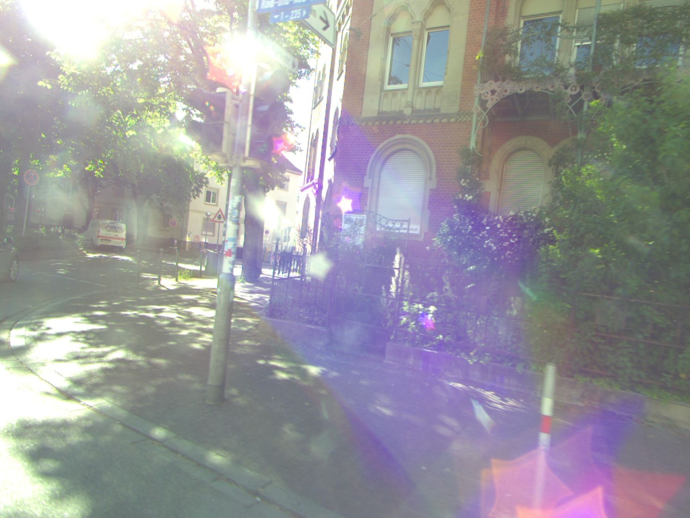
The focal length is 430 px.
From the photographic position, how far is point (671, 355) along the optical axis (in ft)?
15.6

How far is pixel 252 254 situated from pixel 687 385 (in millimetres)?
13904

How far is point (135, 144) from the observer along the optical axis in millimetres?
30746

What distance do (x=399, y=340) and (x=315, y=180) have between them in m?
19.1

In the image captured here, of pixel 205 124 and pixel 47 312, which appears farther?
pixel 47 312

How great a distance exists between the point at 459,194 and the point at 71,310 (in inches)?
316

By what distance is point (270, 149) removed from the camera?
400 cm

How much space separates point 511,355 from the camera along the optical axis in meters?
5.10

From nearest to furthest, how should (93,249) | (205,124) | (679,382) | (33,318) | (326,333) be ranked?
(205,124), (679,382), (326,333), (33,318), (93,249)

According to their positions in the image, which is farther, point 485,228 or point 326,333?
point 485,228

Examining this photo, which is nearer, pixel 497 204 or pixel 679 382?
pixel 679 382

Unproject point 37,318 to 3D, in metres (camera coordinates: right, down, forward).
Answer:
(-5.03, 0.95, 7.24)

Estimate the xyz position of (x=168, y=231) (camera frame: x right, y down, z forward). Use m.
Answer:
(-18.00, -2.69, 44.72)

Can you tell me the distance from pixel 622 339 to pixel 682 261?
106cm

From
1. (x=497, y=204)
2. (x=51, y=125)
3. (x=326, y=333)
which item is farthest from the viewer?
(x=51, y=125)

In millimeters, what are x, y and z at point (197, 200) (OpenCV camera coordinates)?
(-14702, -5676, 43705)

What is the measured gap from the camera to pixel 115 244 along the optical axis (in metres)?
29.7

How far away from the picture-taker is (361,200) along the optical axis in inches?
495

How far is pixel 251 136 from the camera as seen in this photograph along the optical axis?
12.7ft

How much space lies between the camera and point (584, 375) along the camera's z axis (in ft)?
15.6

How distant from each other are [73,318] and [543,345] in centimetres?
744

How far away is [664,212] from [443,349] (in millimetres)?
2936

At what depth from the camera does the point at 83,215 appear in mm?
48656
